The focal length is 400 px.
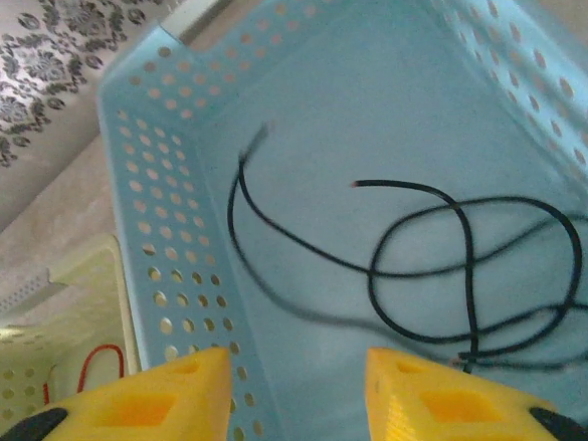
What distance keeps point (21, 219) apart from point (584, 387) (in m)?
0.52

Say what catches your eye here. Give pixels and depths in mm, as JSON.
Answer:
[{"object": "blue basket", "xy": [165, 224], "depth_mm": 242}]

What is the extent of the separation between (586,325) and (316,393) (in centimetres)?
13.7

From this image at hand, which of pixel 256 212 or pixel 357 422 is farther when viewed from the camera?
pixel 256 212

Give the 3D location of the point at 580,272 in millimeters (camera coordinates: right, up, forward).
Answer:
(126, -23, 172)

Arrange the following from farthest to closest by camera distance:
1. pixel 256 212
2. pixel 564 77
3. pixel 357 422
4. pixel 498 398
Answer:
pixel 256 212, pixel 357 422, pixel 564 77, pixel 498 398

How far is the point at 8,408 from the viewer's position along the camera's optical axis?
31.0 cm

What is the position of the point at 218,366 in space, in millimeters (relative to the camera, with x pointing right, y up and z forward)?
(-15, -30, 81)

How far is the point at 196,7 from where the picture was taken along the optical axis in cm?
23.9

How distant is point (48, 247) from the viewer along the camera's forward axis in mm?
404

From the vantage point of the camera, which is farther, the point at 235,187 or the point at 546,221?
the point at 235,187

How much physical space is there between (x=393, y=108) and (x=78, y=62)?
0.949 feet

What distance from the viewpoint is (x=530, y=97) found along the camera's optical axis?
167mm

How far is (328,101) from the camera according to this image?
0.26 meters

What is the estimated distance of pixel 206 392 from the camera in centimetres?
7.1

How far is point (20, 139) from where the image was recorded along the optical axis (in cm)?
39.3

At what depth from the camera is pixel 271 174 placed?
0.27m

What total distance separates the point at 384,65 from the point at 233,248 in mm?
156
